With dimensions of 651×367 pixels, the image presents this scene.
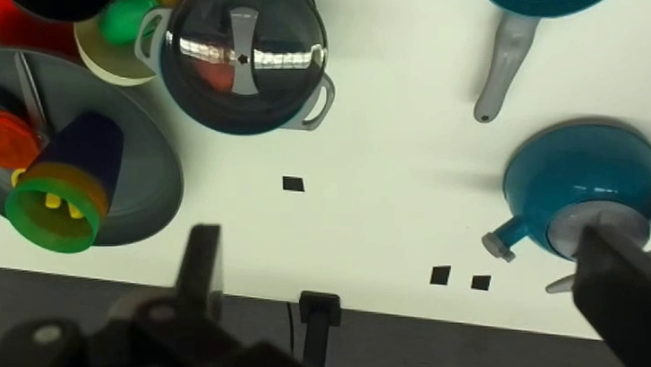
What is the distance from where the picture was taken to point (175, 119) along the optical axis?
0.61 meters

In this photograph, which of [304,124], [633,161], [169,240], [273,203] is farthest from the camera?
[169,240]

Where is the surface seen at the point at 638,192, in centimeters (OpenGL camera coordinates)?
(24.1, -0.6, -53.5)

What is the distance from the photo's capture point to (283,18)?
439mm

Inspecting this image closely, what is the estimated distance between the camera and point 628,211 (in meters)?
0.53

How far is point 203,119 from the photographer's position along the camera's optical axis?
1.645 feet

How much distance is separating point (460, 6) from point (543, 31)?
0.07m

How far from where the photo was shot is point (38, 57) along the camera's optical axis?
54.9 cm

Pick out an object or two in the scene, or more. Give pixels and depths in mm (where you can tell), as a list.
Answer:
- blue kettle (579, 170): 547 mm
- lid (276, 90): 466 mm
- pot handle (316, 106)

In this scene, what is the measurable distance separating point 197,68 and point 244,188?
0.718 feet

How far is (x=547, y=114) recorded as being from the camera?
0.57m

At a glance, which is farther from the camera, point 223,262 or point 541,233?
point 223,262

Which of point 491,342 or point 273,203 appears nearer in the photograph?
point 273,203

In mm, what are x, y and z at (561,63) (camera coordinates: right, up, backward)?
(185, 95, -535)

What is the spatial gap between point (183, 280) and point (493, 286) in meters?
0.63

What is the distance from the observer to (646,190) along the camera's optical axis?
1.761 feet

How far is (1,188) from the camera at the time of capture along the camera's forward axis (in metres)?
0.65

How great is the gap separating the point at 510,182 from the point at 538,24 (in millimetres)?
147
